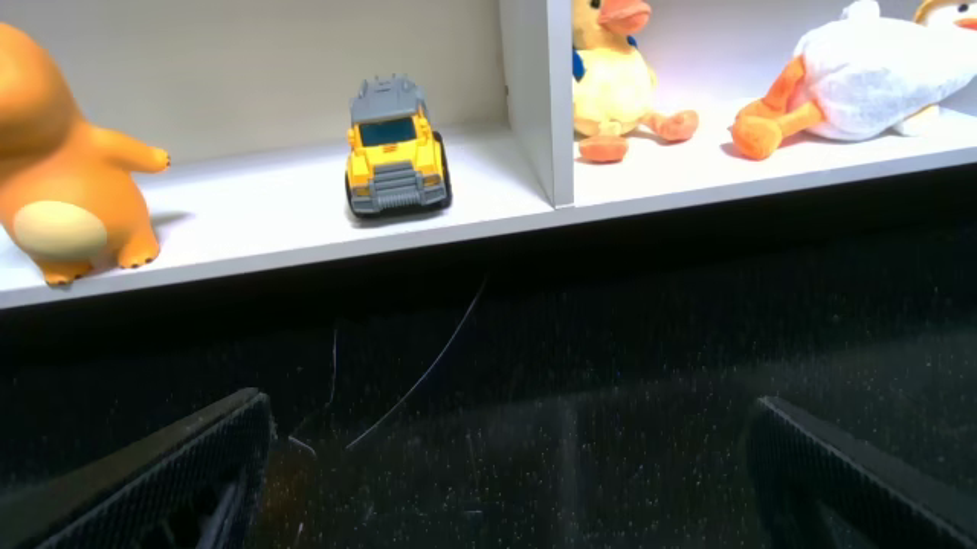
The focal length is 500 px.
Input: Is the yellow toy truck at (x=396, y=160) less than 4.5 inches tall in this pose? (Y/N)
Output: Y
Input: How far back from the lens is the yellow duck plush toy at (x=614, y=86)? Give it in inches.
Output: 14
